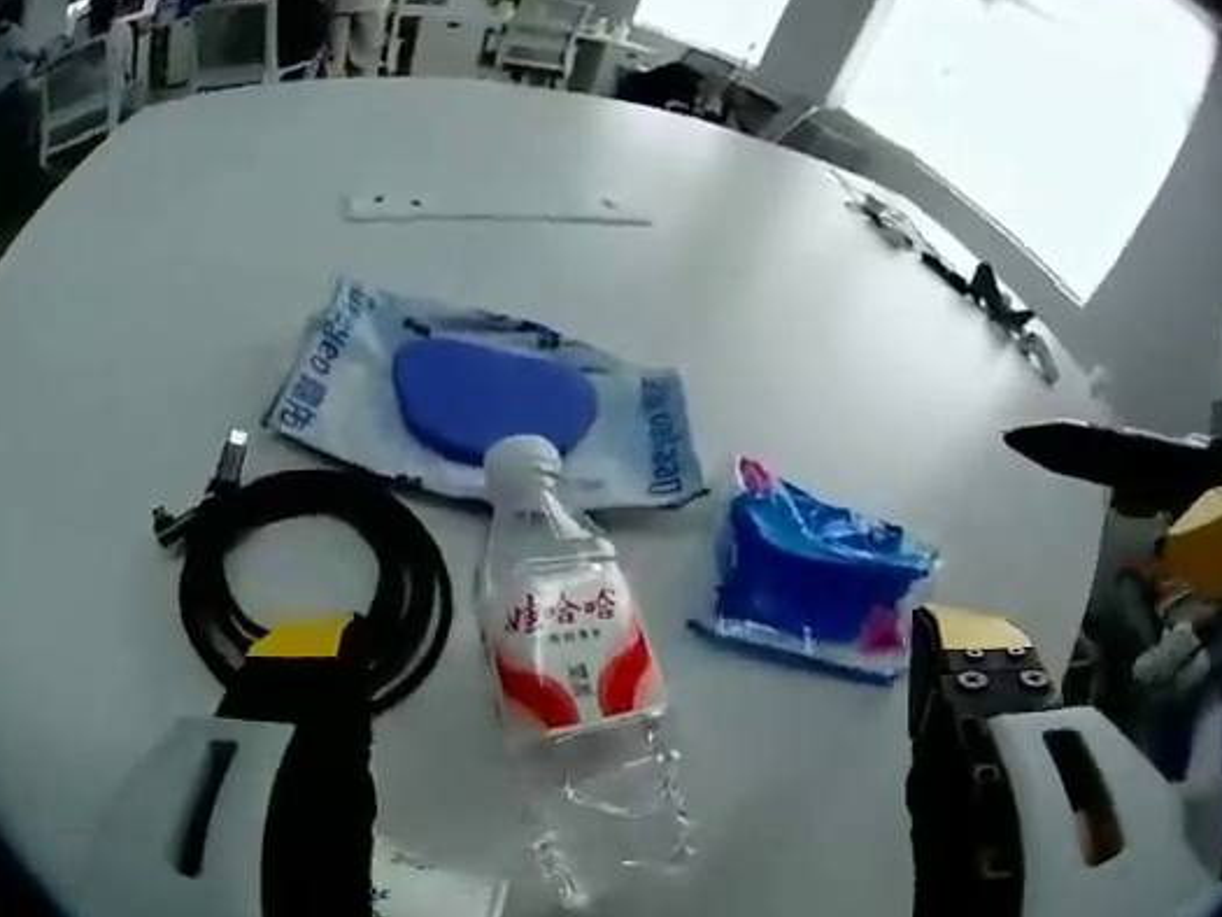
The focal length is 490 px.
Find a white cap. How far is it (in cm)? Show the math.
Pixel: (522, 459)
Edge pixels: (485, 466), (562, 466)
Span in pixels = 562 - 485 = 77 px
Real span: about 3.1 cm
Depth = focal length * real span / span in pixels = 490 * 3.1 / 77 = 19.7 cm
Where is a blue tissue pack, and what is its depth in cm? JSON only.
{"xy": [822, 583], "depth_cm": 21.9}
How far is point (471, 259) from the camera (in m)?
0.339
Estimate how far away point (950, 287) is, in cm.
82.6
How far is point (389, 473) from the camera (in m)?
0.202
